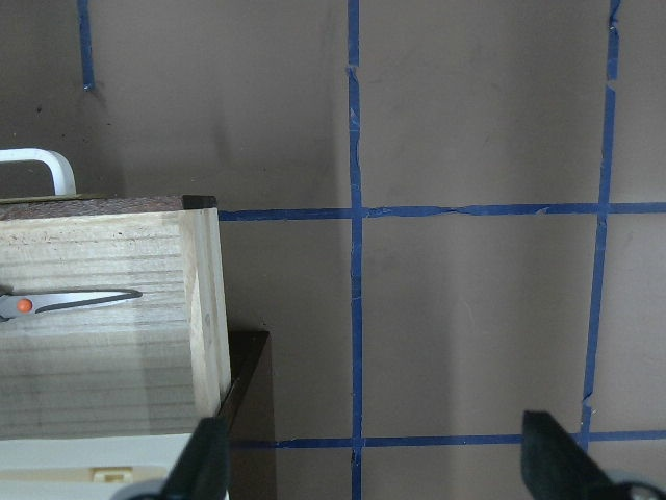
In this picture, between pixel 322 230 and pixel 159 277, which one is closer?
pixel 159 277

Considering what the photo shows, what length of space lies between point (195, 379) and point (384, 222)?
0.239m

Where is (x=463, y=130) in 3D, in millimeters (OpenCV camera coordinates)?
(120, -112, 454)

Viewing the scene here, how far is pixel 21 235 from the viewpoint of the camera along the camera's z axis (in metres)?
0.347

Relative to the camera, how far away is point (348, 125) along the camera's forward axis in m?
0.453

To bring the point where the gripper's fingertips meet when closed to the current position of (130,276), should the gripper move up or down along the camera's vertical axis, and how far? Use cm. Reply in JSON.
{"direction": "up", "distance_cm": 3.8}

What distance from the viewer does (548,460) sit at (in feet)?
0.411

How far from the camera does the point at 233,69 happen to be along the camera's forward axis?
0.444 metres

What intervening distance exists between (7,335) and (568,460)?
0.383 metres

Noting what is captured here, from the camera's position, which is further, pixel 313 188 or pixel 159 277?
pixel 313 188

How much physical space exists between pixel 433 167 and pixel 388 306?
0.143 meters

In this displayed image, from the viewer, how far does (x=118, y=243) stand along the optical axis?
34.7 cm

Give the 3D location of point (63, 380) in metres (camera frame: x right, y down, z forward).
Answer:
(-0.202, 0.098, 0.360)

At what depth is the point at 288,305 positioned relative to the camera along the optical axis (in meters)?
0.482

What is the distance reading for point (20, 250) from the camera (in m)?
0.348

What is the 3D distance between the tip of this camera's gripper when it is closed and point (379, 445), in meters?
0.379

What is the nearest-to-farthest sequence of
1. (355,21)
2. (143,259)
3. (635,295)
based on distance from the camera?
(143,259), (355,21), (635,295)

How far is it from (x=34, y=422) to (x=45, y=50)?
324 millimetres

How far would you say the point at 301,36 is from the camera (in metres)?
0.439

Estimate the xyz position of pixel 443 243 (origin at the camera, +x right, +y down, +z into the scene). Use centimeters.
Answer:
(10.6, -0.7, 47.2)

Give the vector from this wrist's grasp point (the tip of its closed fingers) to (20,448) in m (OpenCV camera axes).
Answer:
(-0.186, 0.052, 0.105)

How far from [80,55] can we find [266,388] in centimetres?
35.1

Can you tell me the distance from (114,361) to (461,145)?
1.147 feet

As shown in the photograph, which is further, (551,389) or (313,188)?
(551,389)

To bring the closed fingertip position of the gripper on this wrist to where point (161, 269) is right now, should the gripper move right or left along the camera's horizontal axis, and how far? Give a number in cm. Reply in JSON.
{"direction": "left", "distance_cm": 13.7}

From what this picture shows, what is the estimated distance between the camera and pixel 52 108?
0.448 metres

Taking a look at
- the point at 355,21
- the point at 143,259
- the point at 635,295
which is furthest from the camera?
the point at 635,295
